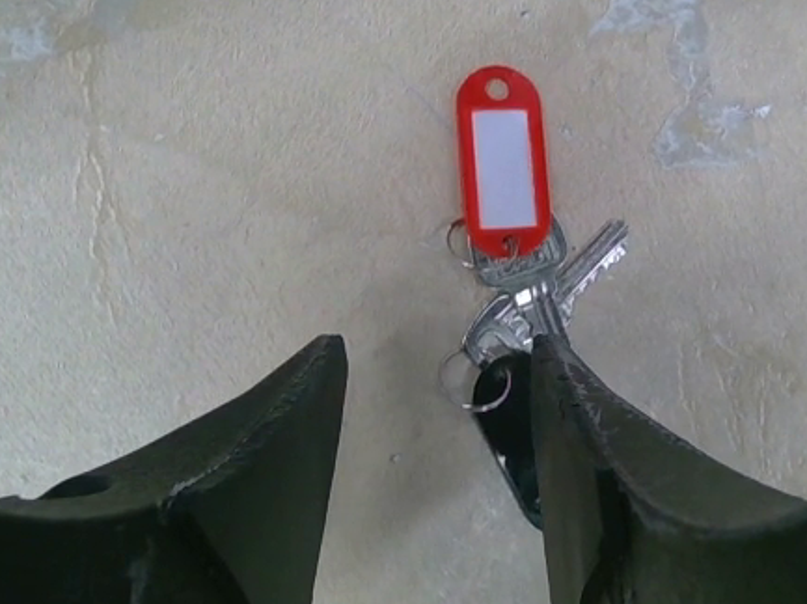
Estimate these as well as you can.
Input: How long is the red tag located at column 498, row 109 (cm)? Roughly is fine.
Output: ~5 centimetres
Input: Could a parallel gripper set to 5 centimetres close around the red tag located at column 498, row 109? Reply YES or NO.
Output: YES
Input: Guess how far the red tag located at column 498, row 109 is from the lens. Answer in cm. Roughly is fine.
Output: ~18 centimetres
